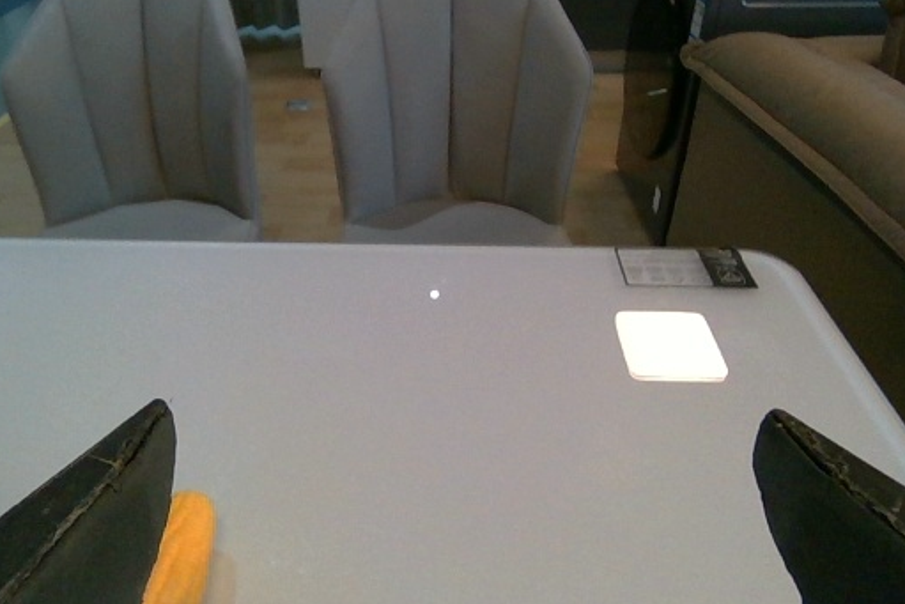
For this image, determine the depth of the corn at pixel (170, 592).

Approximately 15.7 inches

left or right to line up w/ the corn at pixel (170, 592)?

Left

